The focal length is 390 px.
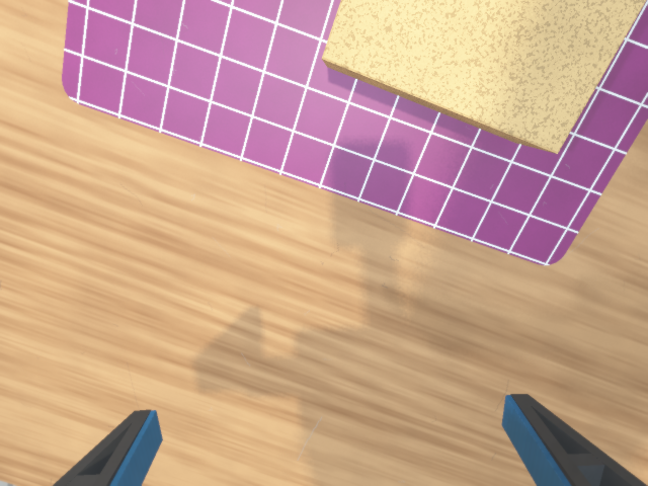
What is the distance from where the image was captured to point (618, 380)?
267 mm

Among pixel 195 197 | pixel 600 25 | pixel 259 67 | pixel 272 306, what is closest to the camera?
pixel 600 25

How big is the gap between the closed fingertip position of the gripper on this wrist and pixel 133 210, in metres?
0.197

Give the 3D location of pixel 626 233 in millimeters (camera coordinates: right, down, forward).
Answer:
(178, -6, 232)

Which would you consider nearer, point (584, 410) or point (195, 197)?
point (195, 197)

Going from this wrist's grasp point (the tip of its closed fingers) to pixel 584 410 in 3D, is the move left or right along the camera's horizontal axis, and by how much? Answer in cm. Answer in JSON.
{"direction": "right", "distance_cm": 18.2}

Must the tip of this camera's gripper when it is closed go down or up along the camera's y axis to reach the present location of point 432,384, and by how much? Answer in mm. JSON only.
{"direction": "down", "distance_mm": 53}

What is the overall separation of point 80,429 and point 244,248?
21.3cm

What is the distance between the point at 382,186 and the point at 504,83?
8.5 centimetres

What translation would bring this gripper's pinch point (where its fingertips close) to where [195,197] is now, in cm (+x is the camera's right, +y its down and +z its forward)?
(-8.0, -7.4, 13.5)

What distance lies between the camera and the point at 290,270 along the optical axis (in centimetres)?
25.3

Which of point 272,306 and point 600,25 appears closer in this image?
point 600,25

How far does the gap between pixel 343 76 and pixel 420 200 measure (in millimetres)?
82

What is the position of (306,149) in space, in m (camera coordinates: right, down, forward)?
(-0.010, -0.054, 0.226)

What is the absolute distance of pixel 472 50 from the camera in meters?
0.161

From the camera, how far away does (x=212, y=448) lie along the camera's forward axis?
1.018 ft

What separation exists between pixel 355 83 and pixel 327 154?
1.60 inches

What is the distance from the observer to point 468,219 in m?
0.234

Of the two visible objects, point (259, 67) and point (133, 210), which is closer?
point (259, 67)

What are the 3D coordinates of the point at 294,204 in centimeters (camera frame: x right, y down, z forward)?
(-1.8, -2.4, 23.8)

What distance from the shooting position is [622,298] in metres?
0.246

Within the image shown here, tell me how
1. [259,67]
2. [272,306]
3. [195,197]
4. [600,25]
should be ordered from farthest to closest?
[272,306] > [195,197] > [259,67] > [600,25]

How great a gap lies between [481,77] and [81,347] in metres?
0.306

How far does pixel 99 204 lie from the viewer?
0.805ft

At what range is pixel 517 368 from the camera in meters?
0.268

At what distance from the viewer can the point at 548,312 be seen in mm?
252

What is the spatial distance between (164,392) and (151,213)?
0.140 meters
